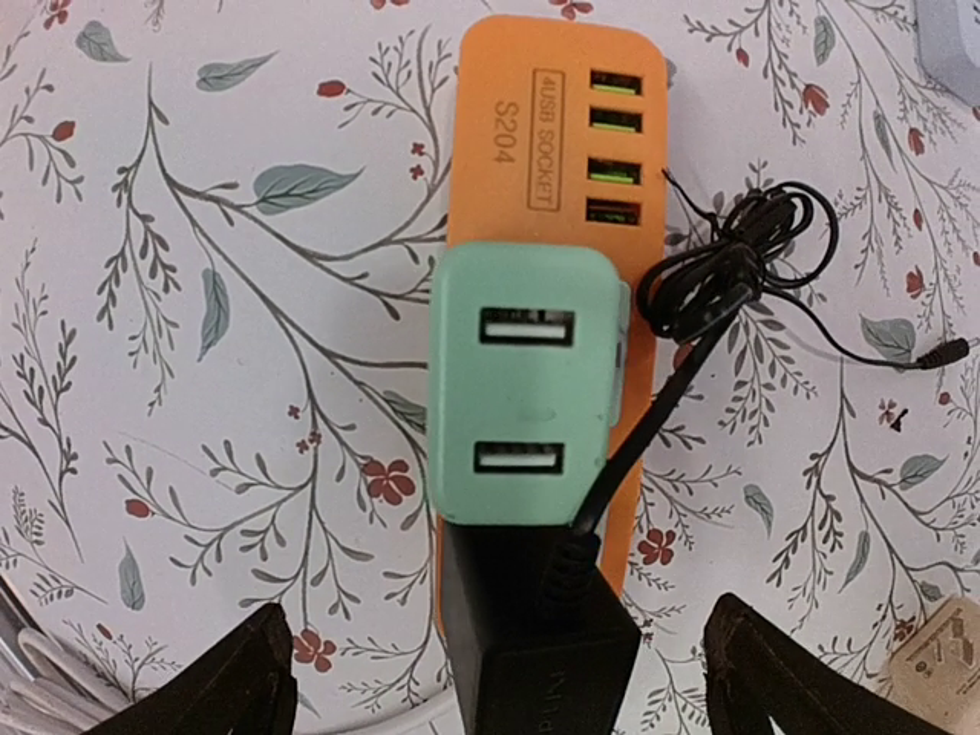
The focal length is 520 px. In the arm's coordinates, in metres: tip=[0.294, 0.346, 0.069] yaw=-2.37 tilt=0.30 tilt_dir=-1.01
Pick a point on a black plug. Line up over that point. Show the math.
Black plug: pixel (536, 674)
Where the gripper would land: (498, 634)
Gap right in the image ≈ 0.006 m
Gap up in the image ≈ 0.003 m
Image right, in the arm's axes = (cos(yaw), sin(yaw)) = (cos(-2.37), sin(-2.37)) = (-0.717, -0.697)
Image up, in the arm's axes = (-sin(yaw), cos(yaw)) = (0.697, -0.717)
Move = gap right × image right + gap up × image up = 0.006 × (-0.717, -0.697) + 0.003 × (0.697, -0.717) = (-0.002, -0.006) m
Target = tip + move = (0.294, 0.346) + (-0.002, -0.006) = (0.292, 0.340) m
Length of the move = √((-0.002)² + (-0.006)²) = 0.006 m
Lined up already (within 0.02 m)? 0.006 < 0.02, so yes
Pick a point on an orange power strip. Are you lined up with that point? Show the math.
Orange power strip: pixel (559, 149)
Where the gripper would land: (498, 634)
Gap right in the image ≈ 0.018 m
Gap up in the image ≈ 0.097 m
Image right, in the arm's axes = (cos(yaw), sin(yaw)) = (cos(-2.37), sin(-2.37)) = (-0.717, -0.697)
Image up, in the arm's axes = (-sin(yaw), cos(yaw)) = (0.697, -0.717)
Move = gap right × image right + gap up × image up = 0.018 × (-0.717, -0.697) + 0.097 × (0.697, -0.717) = (0.055, -0.082) m
Target = tip + move = (0.294, 0.346) + (0.055, -0.082) = (0.349, 0.264) m
Length of the move = √(0.055² + (-0.082)²) = 0.099 m
Lined up (within 0.02 m)? 0.099 ≥ 0.02, so no
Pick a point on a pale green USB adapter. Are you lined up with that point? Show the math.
Pale green USB adapter: pixel (525, 337)
Where the gripper would land: (498, 634)
Gap right in the image ≈ 0.006 m
Gap up in the image ≈ 0.058 m
Image right, in the arm's axes = (cos(yaw), sin(yaw)) = (cos(-2.37), sin(-2.37)) = (-0.717, -0.697)
Image up, in the arm's axes = (-sin(yaw), cos(yaw)) = (0.697, -0.717)
Move = gap right × image right + gap up × image up = 0.006 × (-0.717, -0.697) + 0.058 × (0.697, -0.717) = (0.036, -0.046) m
Target = tip + move = (0.294, 0.346) + (0.036, -0.046) = (0.330, 0.300) m
Length of the move = √(0.036² + (-0.046)²) = 0.058 m
Lined up (within 0.02 m)? 0.058 ≥ 0.02, so no
